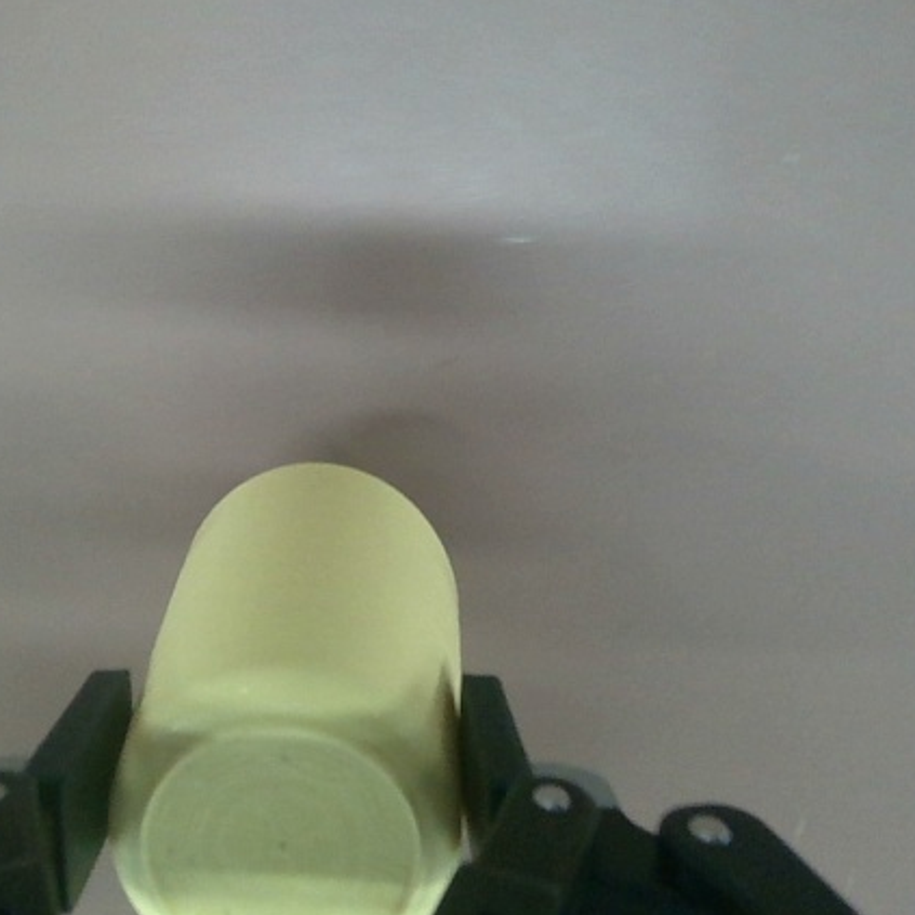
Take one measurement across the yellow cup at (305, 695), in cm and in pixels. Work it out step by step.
True size ~ 5.4 cm
Edges: (146, 695), (457, 695)
Size in the image = 457 - 146 = 311 px
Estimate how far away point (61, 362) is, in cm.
31.2
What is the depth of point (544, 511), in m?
0.311
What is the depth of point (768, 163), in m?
0.278
